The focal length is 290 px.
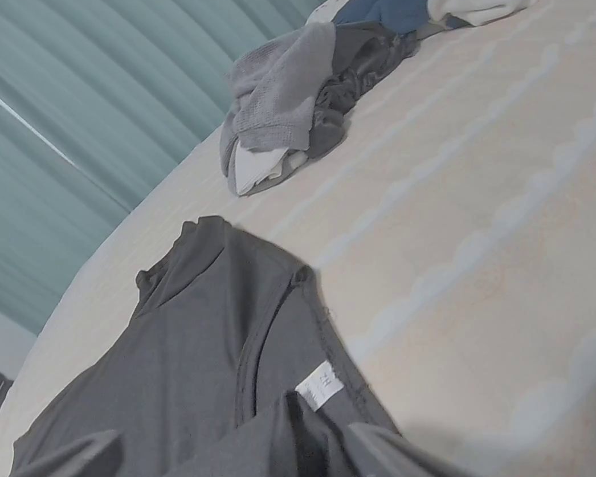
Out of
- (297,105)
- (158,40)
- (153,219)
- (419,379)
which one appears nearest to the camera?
(419,379)

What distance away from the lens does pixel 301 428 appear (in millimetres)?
112

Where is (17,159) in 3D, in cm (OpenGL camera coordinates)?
(-158.1, 54.1, -122.4)

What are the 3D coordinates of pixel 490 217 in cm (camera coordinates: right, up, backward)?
(10.4, 1.3, -15.3)

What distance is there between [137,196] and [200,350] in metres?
1.631

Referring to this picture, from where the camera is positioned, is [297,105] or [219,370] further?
[297,105]

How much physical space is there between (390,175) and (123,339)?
342 millimetres

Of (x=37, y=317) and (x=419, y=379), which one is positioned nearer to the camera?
(x=419, y=379)

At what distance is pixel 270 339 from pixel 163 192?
94.4 cm

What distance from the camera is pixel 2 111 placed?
1.069 metres

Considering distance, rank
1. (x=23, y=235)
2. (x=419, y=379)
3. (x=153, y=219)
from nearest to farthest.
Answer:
(x=419, y=379) → (x=153, y=219) → (x=23, y=235)

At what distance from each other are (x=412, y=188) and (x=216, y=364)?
182 millimetres

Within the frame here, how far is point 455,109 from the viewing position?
0.784ft

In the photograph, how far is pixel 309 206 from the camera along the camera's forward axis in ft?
0.890

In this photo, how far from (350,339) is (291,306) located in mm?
53

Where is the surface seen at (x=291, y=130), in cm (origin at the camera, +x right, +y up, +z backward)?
(-0.4, 11.0, -30.2)

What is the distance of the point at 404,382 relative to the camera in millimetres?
120

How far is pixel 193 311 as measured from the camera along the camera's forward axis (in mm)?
255

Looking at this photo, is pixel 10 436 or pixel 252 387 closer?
pixel 252 387

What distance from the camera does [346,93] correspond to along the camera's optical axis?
37.5cm

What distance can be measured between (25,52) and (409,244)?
1.894 metres

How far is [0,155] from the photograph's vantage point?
1.173 m

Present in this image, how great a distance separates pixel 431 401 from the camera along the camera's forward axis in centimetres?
10.8
